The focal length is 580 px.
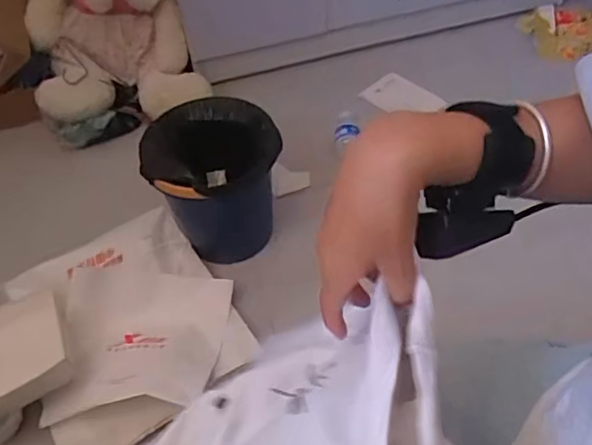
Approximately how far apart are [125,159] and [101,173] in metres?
0.080

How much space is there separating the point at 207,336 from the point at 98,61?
3.575 ft

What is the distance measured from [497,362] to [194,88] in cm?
140.3

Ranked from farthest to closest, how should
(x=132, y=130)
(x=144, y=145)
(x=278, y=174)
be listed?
(x=132, y=130) > (x=278, y=174) > (x=144, y=145)

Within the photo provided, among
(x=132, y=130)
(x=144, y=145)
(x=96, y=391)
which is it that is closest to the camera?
(x=96, y=391)

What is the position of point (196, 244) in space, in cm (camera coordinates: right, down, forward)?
(-22.9, 5.0, 133.7)

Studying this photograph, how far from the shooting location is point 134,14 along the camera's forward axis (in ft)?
5.735

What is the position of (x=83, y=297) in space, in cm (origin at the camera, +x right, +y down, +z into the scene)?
(-41.5, 14.6, 113.6)

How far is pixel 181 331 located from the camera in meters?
1.193

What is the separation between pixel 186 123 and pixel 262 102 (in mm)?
702

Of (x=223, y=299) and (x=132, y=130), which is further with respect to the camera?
(x=132, y=130)

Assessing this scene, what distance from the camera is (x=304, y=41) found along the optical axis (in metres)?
1.790

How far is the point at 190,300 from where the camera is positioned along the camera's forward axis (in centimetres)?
122.1

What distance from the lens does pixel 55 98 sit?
66.70 inches

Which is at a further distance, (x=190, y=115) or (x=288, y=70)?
(x=288, y=70)

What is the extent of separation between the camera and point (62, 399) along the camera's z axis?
1033 mm

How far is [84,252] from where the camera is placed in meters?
1.256

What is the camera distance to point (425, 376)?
0.333m

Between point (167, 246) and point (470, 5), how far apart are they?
125.6 centimetres

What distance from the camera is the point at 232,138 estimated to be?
1.296 meters

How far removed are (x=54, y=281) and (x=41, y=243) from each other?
0.533 metres

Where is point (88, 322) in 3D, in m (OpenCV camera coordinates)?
(-0.404, 0.194, 1.135)

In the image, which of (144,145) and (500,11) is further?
(500,11)
